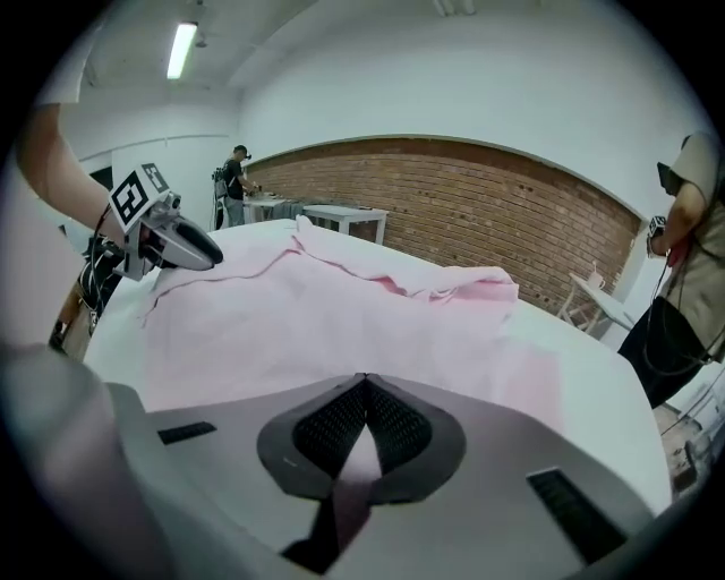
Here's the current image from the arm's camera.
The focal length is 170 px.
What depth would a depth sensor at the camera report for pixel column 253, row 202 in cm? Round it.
194 cm
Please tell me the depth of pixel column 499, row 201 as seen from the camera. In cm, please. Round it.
101 cm
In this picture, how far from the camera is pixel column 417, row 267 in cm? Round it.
33 cm
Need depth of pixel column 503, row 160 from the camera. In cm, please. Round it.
86 cm
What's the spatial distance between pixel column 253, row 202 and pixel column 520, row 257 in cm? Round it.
310 cm
